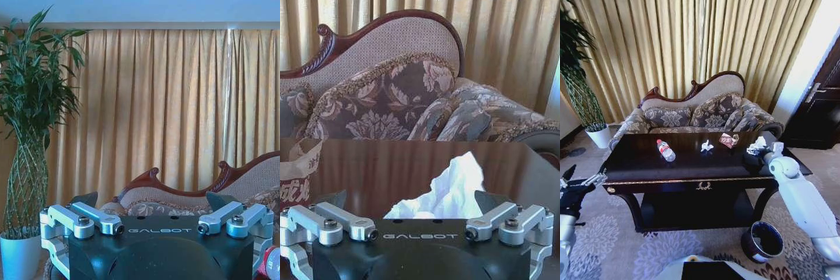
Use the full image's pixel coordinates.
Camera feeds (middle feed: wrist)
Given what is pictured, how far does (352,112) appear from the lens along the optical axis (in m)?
1.298

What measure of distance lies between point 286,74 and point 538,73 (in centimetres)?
195.7

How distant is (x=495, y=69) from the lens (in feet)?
7.419

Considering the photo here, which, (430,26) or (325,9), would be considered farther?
(325,9)

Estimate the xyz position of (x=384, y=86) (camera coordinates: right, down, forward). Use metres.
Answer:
(-0.174, -0.267, 1.320)

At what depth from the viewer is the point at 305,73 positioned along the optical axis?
1.480 metres

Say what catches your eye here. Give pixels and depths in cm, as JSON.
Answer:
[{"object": "white crumpled paper", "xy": [446, 188], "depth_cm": 28.2}]

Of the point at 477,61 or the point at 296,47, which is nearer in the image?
the point at 296,47

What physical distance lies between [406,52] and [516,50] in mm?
1196

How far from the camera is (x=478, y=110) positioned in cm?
92.0

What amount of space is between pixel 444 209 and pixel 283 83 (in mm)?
1430

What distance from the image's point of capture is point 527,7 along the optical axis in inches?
83.99

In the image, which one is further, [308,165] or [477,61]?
[477,61]

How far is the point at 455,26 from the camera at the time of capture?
2.075 meters

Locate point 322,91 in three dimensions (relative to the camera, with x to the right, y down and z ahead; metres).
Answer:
(-0.534, -0.270, 1.438)

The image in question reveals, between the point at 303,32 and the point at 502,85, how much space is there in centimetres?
162.1

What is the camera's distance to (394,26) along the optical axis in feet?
4.831

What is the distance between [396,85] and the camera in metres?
1.324
